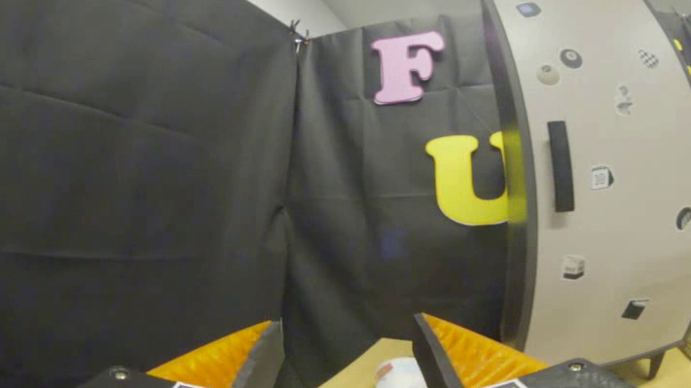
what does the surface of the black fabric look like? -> it's plain black with visible creases and folds.
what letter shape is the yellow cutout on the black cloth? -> a letter u
How far does the tall grey cabinet seen at (607, 200) lie from the point of view of this shot (mm)? -> 339 millimetres
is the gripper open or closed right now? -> it's open
